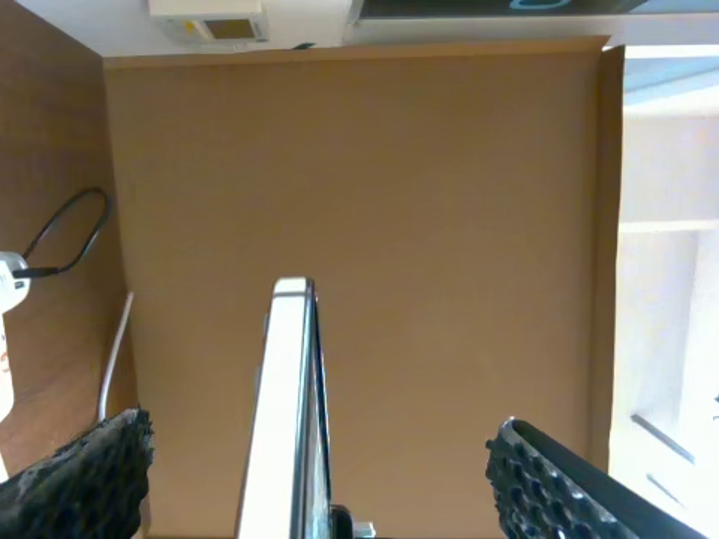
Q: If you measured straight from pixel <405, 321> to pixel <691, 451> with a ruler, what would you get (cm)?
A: 248.9
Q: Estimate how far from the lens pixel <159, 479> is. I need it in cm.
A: 83.2
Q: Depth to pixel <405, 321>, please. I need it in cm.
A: 80.2
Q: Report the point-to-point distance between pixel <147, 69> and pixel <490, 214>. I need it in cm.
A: 58.1
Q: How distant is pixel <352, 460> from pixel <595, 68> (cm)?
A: 74.3
